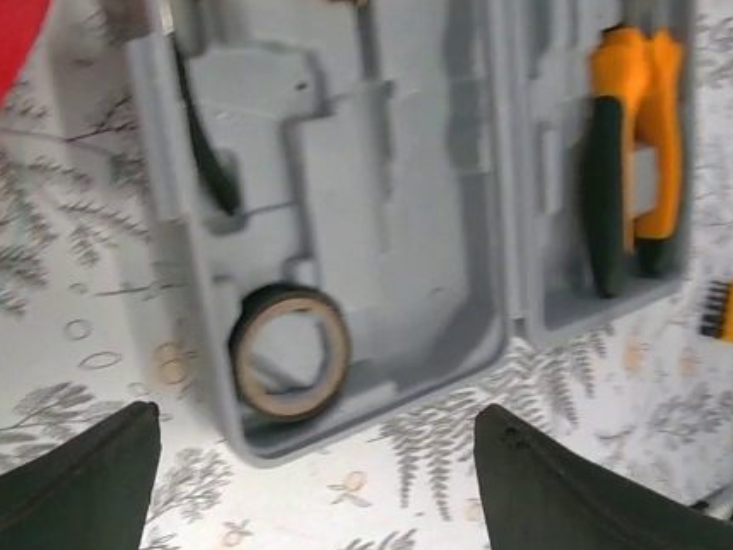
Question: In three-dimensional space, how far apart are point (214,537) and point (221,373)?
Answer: Roughly 0.066 m.

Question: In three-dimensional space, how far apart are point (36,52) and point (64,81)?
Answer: Roughly 0.009 m.

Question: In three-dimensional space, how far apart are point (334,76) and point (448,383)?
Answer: Roughly 0.111 m.

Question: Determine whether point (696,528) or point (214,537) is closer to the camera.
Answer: Point (696,528) is in front.

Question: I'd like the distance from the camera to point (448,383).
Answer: It's about 0.238 m away.

